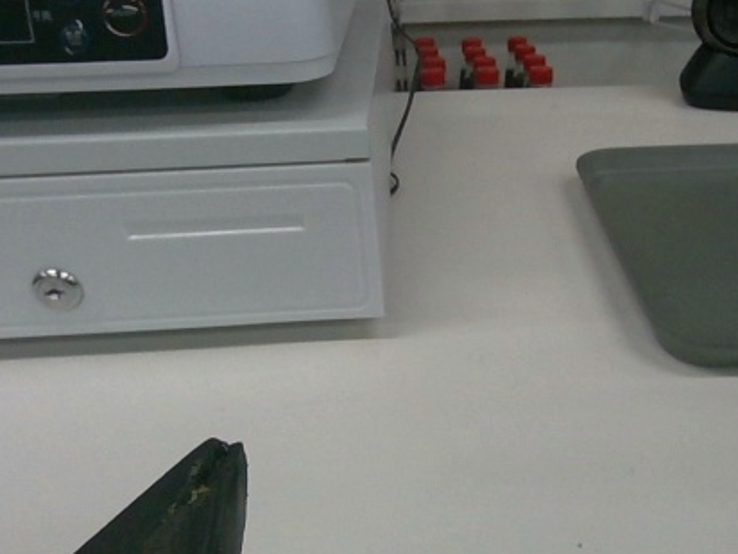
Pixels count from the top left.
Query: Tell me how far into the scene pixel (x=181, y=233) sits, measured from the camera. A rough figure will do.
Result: 34 centimetres
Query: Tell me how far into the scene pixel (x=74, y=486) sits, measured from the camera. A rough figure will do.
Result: 30 centimetres
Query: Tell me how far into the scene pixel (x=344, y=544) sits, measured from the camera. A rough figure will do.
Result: 26 centimetres
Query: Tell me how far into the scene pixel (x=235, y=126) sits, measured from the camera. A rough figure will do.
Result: 32 centimetres
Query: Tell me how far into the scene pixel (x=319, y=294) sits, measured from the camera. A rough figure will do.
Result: 35 centimetres
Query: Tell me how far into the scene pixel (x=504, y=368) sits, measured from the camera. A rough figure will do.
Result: 34 centimetres
